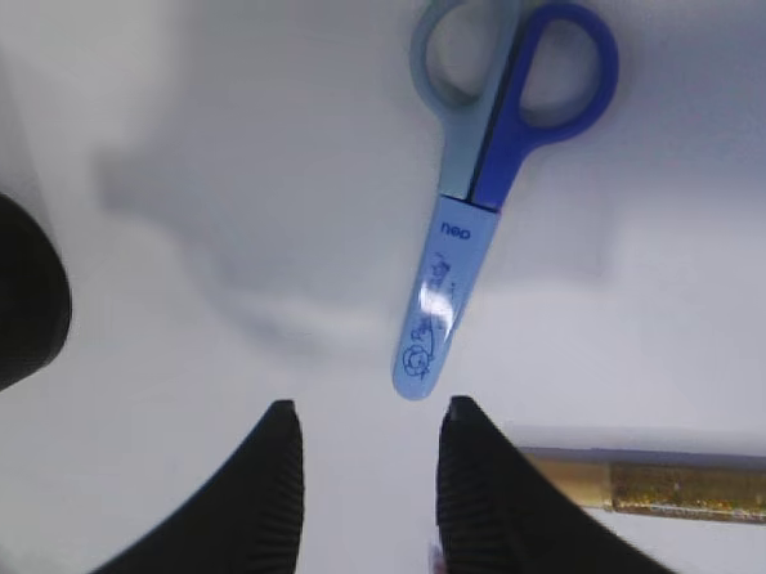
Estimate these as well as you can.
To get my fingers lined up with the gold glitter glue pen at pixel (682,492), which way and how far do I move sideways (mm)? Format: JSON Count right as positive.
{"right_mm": 89}
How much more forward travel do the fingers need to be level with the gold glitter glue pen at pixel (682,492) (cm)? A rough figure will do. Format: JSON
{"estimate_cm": 4}
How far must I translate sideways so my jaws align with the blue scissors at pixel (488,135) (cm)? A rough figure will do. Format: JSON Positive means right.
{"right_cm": 3}
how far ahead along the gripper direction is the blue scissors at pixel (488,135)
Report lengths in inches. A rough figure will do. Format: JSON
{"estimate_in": 3}
